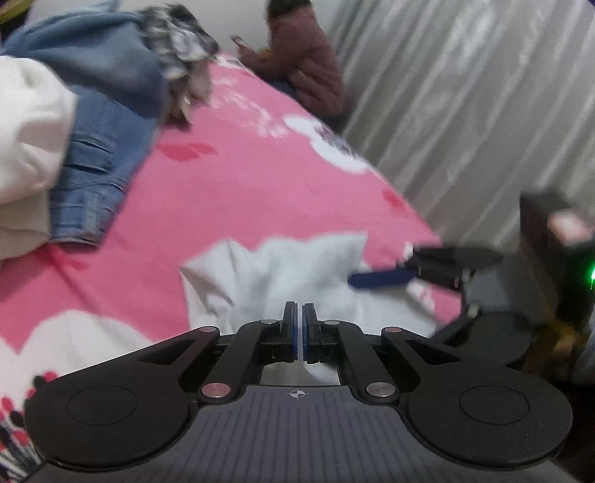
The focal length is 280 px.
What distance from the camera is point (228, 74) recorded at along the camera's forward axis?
0.583 meters

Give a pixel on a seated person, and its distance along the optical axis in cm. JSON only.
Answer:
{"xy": [301, 56], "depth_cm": 106.6}

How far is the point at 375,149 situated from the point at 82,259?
54.33 inches

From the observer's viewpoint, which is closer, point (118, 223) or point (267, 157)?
point (118, 223)

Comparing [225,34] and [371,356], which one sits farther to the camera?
[225,34]

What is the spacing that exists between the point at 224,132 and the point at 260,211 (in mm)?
166

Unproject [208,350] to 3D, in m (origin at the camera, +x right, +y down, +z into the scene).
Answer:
(-0.028, 0.033, 0.079)

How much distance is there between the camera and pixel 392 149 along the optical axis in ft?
3.997

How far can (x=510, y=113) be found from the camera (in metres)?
0.710

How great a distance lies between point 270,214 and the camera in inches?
10.35

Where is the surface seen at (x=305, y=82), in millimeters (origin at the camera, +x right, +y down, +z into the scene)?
(34, -756, 1138)

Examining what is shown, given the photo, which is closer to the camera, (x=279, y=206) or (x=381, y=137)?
(x=279, y=206)

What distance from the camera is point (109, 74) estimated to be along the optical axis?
0.698 ft

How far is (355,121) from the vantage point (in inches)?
54.24

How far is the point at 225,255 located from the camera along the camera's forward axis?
17.8cm

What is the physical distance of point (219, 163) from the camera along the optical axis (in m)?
0.293

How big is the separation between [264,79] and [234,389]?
1.423 meters

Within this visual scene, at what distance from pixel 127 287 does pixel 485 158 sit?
1.127 meters
